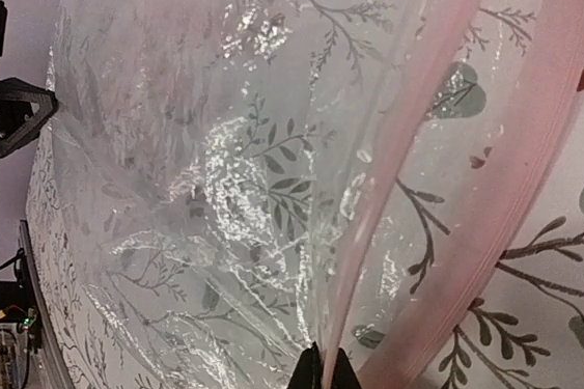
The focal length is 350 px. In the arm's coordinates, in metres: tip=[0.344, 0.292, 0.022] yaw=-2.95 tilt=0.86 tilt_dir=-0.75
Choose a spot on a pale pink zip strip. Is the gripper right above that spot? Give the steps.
Pale pink zip strip: pixel (540, 109)
Where the gripper would land: (351, 349)
Gap right in the image ≈ 0.065 m
Gap up in the image ≈ 0.068 m
Image right, in the arm's axes = (cos(yaw), sin(yaw)) = (cos(-2.95), sin(-2.95)) = (-0.982, -0.190)
Image up, in the arm's axes = (-sin(yaw), cos(yaw)) = (0.190, -0.982)
Move = gap right · image right + gap up · image up = 0.065 · (-0.982, -0.190) + 0.068 · (0.190, -0.982) = (-0.051, -0.079) m
Goal = tip + move = (0.344, 0.292) + (-0.051, -0.079) = (0.293, 0.213) m
Length of the move = √((-0.051)² + (-0.079)²) = 0.094 m
Lined up (within 0.02 m)? 0.094 ≥ 0.02, so no
